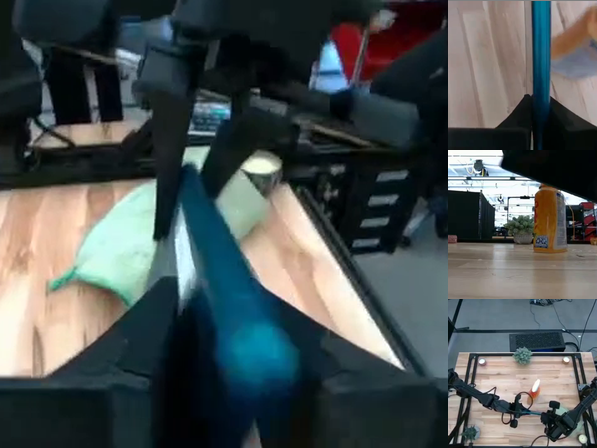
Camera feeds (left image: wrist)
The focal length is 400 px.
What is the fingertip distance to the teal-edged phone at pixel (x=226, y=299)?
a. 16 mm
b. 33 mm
b
